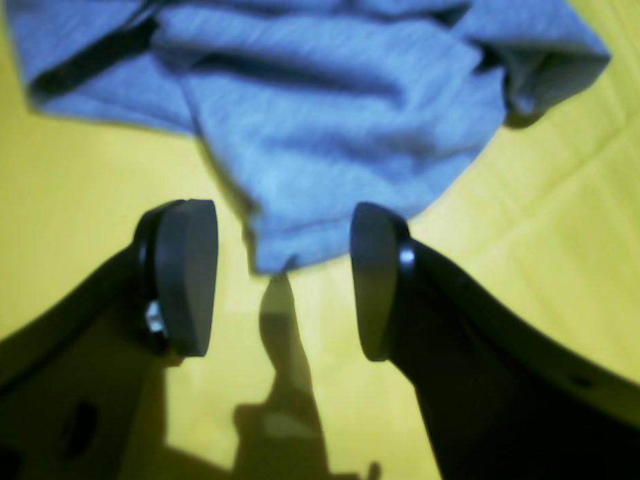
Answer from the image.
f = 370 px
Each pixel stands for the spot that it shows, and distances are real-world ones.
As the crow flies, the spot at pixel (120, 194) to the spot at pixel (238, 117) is 62mm.
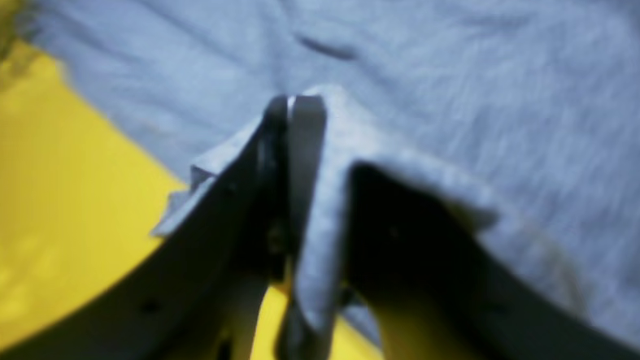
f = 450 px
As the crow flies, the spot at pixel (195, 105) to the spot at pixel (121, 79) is 84mm.
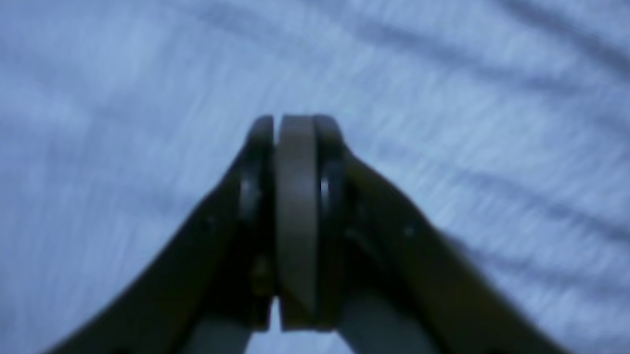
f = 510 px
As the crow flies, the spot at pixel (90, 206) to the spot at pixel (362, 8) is 178mm.
